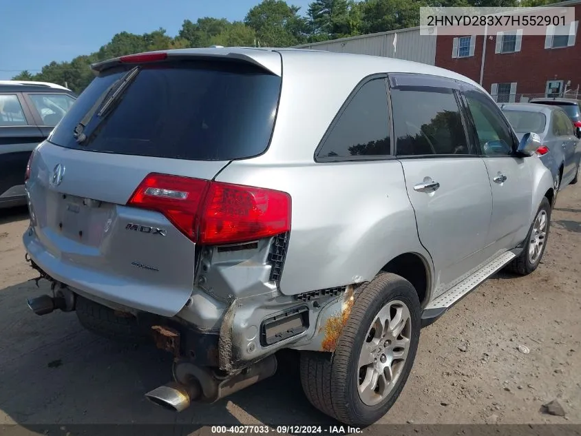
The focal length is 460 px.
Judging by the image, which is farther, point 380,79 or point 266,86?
point 380,79

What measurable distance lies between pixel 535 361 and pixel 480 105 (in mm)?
1957

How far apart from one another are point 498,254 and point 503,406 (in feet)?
4.91

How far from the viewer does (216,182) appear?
6.03ft

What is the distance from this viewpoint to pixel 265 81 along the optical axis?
208cm

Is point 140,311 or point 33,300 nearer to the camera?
point 140,311

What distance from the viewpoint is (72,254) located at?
2.22 meters

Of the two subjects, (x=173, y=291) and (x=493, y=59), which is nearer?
(x=173, y=291)

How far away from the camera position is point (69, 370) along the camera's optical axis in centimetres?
298

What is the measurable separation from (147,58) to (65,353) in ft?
6.84

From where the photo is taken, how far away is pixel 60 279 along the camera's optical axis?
7.42 ft

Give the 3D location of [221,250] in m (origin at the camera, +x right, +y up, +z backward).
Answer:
(-0.28, -0.13, -1.84)

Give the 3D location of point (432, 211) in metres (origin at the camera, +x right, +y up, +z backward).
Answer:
(0.82, 0.04, -2.65)

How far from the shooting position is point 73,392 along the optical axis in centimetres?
276

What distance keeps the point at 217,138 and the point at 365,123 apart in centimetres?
86

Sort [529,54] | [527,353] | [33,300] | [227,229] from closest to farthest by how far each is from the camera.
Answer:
[227,229] → [33,300] → [527,353] → [529,54]

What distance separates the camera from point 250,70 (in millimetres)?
2111

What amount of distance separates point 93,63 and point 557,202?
26.2 feet

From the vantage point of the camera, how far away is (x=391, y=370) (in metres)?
2.56

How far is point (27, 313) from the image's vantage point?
3713 mm

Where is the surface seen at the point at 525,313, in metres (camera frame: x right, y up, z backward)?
(1.97, -0.80, -3.86)

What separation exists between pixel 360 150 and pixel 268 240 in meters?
0.80

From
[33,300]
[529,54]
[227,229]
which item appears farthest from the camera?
[529,54]
